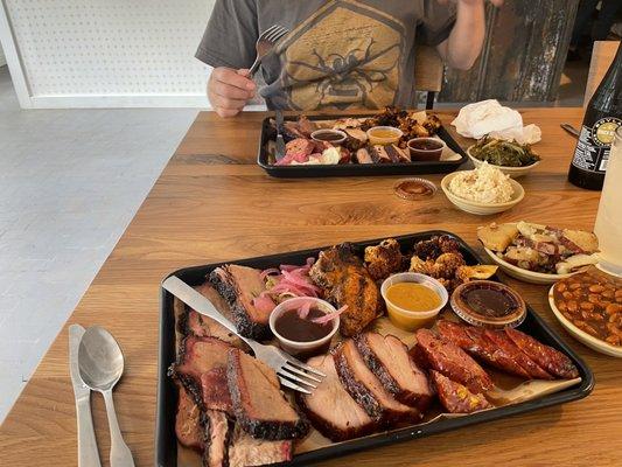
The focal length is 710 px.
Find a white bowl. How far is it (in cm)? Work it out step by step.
Pixel: (525, 272)
Opposite edges: (484, 250), (574, 273)
Size in pixels = √((574 − 484)² + (273 − 250)²) = 93 px
Real size ≈ 10.1 cm
Depth = focal length × real size / size in pixels = 710 × 10.1 / 93 = 77.1 cm
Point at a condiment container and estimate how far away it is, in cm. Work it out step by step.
Pixel: (488, 305)
Opposite edges: (452, 297), (526, 312)
Size in pixels = √((526 − 452)² + (312 − 297)²) = 76 px
Real size ≈ 7.7 cm
Depth = focal length × real size / size in pixels = 710 × 7.7 / 76 = 71.9 cm
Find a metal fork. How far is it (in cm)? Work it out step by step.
Pixel: (261, 352)
Opposite edges: (166, 279), (316, 387)
Size in pixels = √((316 − 166)² + (387 − 279)²) = 185 px
Real size ≈ 17.4 cm
Depth = focal length × real size / size in pixels = 710 × 17.4 / 185 = 66.8 cm
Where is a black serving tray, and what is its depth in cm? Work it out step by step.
Pixel: (357, 166)
Opposite edges: (257, 157), (465, 161)
Size in pixels = √((465 − 257)² + (161 − 157)²) = 208 px
Real size ≈ 29.6 cm
Depth = focal length × real size / size in pixels = 710 × 29.6 / 208 = 101.0 cm
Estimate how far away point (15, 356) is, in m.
1.359
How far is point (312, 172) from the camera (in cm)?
100.3
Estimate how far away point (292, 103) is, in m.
1.291
